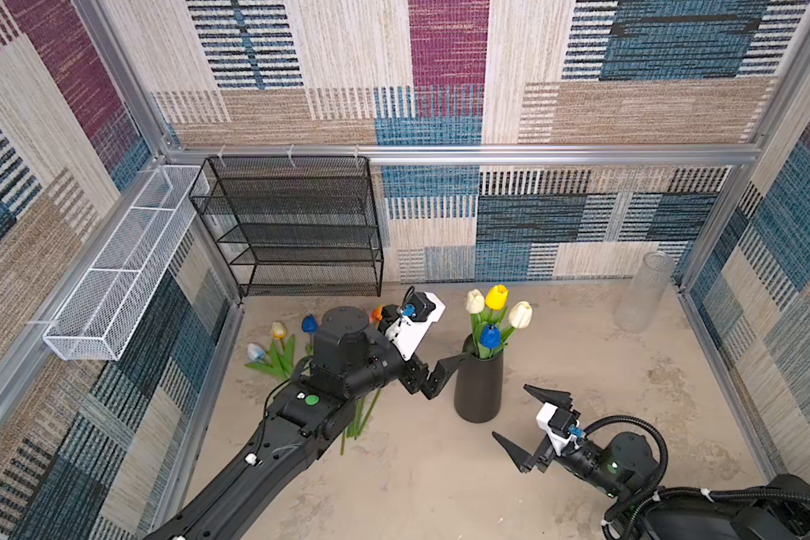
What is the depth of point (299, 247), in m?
1.178
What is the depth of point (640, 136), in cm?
98.5
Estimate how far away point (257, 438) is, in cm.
50.9
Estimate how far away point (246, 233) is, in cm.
110.9
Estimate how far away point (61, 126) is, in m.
0.709
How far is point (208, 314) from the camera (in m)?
1.143
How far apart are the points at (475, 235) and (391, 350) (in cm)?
61.1
